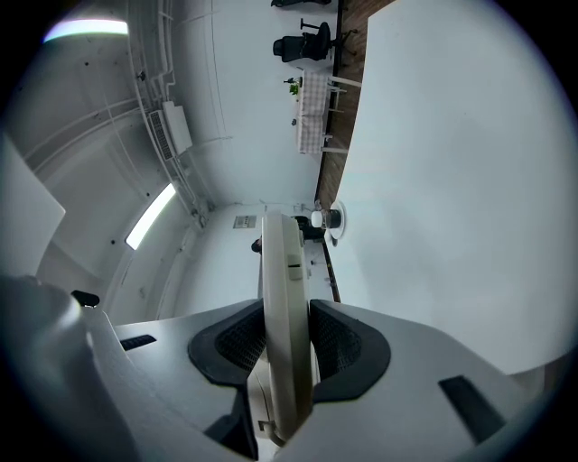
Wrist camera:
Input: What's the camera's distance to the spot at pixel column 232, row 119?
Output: Approximately 2.03 m.
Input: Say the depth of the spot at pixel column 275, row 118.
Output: Approximately 2.10 m.
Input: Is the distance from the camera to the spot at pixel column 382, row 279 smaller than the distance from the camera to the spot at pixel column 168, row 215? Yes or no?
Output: Yes.
